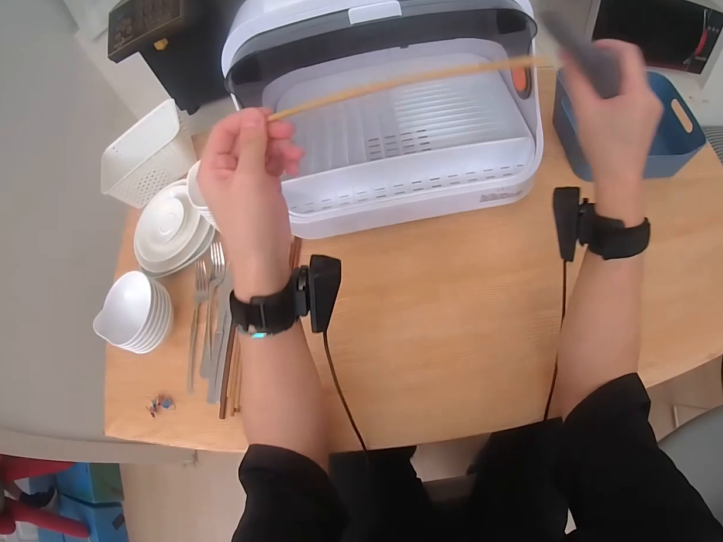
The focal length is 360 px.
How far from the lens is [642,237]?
0.243 m

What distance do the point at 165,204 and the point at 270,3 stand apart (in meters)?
0.385

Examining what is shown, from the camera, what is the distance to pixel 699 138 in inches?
13.17

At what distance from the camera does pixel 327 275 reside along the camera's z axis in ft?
1.012

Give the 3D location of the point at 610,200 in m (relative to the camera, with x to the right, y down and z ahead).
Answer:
(0.199, -0.056, 0.236)

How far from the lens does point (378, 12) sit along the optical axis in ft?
0.890

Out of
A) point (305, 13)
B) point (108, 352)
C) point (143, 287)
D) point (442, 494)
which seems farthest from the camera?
point (442, 494)

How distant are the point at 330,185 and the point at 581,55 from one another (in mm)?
349

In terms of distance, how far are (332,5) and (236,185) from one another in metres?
0.216

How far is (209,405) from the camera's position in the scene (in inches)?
16.84

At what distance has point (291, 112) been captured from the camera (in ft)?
0.829

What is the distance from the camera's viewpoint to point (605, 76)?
0.631ft

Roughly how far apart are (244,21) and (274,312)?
0.988 feet

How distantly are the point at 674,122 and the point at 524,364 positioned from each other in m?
0.469

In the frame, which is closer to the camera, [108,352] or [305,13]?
[305,13]

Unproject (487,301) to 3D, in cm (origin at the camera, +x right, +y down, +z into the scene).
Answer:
(15.0, 3.7, 41.3)

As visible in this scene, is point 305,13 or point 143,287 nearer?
point 305,13

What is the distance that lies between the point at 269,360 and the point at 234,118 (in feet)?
0.675

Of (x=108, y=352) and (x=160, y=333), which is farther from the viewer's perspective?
(x=108, y=352)

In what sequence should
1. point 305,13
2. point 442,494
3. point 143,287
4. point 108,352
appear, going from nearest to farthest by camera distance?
1. point 305,13
2. point 143,287
3. point 108,352
4. point 442,494

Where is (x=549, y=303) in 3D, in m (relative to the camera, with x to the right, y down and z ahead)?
(0.227, 0.042, 0.395)

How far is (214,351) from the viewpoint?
1.510 ft

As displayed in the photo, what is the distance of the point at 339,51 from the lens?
439 mm
